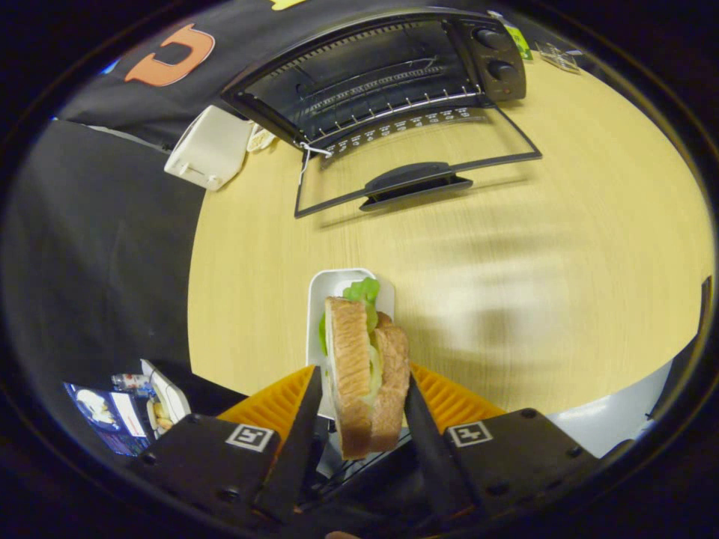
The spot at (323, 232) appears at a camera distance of 27.5 centimetres.
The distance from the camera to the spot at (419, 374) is 11.8 centimetres.
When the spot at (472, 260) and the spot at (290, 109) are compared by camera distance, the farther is the spot at (290, 109).
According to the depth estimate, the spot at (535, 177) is 16.8 centimetres from the camera.
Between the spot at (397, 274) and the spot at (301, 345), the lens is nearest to the spot at (397, 274).
